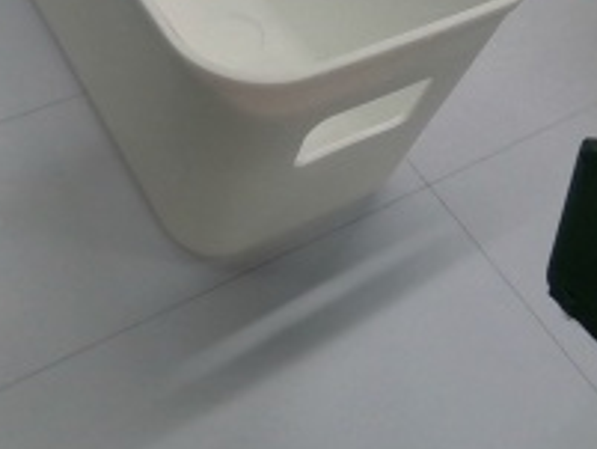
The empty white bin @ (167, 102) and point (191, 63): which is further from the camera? empty white bin @ (167, 102)
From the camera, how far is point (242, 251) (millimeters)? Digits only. 207
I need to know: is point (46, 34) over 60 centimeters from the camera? No.
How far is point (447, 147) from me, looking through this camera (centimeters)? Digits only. 25.7
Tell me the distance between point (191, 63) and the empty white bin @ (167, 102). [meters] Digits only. 0.025
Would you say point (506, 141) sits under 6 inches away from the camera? No.
